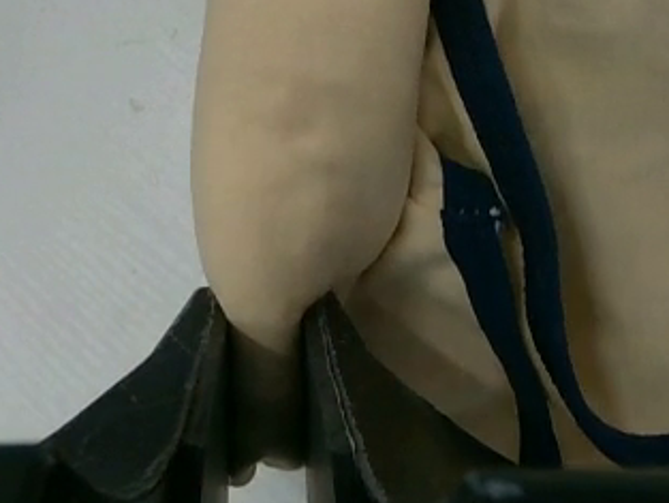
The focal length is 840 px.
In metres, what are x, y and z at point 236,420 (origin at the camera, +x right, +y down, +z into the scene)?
(-0.015, 0.024, 0.125)

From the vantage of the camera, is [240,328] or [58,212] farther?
[58,212]

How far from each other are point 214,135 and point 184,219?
0.05 m

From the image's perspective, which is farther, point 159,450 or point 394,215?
point 394,215

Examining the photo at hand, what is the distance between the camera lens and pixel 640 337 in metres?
0.12

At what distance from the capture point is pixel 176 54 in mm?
164

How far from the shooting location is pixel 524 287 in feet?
0.43

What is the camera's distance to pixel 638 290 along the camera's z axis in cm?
12.4

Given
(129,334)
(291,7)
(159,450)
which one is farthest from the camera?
(129,334)

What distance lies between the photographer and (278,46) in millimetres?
116

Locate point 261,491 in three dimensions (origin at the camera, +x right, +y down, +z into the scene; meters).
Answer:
(-0.015, 0.047, 0.170)

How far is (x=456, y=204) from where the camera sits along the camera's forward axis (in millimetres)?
131

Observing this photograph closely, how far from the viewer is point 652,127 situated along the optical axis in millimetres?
120

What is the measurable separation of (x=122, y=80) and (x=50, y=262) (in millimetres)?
46

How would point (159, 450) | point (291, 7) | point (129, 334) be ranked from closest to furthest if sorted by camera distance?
point (159, 450) < point (291, 7) < point (129, 334)

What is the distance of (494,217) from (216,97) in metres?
0.05

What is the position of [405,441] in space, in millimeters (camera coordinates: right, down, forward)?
(6, 17, 81)

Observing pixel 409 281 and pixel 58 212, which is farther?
pixel 58 212

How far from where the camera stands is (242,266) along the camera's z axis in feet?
0.40

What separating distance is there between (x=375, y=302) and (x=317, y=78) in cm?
4.0

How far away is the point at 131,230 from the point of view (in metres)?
0.18

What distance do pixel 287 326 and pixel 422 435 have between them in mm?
44
